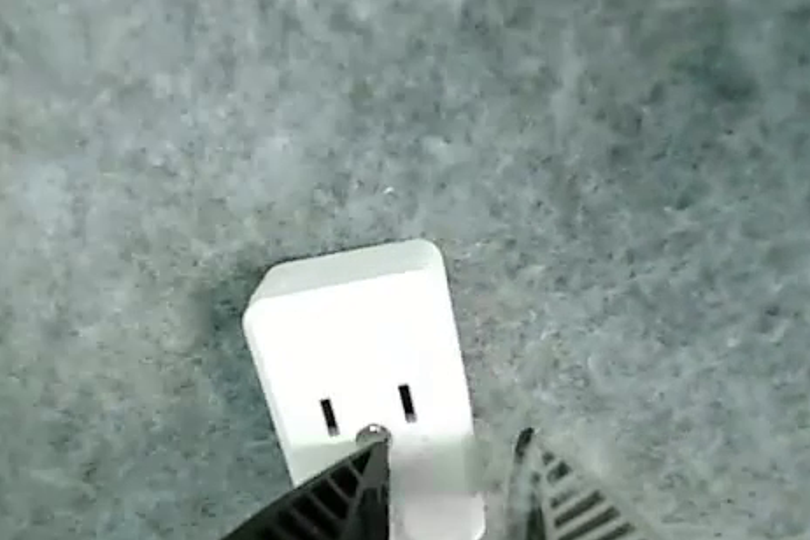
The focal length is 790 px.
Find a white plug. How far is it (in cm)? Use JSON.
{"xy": [353, 342], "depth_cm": 11.8}
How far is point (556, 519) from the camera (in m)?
0.107
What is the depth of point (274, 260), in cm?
12.7
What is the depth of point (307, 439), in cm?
12.5
